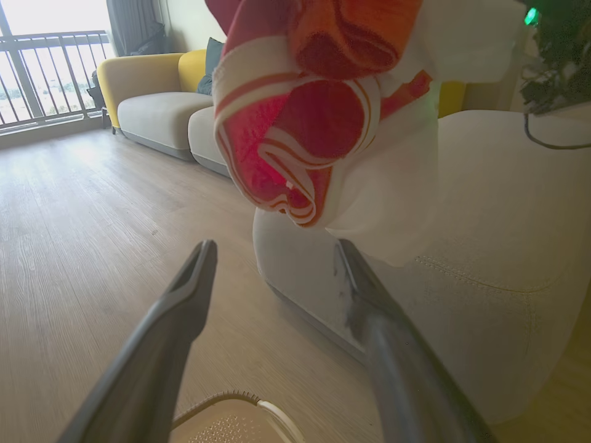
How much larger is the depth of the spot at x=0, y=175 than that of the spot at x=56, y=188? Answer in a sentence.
Subtracting the depth of the spot at x=56, y=188 from that of the spot at x=0, y=175 gives 0.27 m.
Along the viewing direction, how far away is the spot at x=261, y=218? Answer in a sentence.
The distance from the camera to the spot at x=261, y=218 is 0.66 m.
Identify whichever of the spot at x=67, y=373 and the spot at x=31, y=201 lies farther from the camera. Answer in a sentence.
Of the pair the spot at x=67, y=373 and the spot at x=31, y=201, the one farther out is the spot at x=31, y=201.
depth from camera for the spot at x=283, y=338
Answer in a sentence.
The distance from the camera to the spot at x=283, y=338 comes out to 0.72 m.
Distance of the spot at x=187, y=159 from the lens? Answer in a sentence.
Measured from the camera, the spot at x=187, y=159 is 1.86 m away.
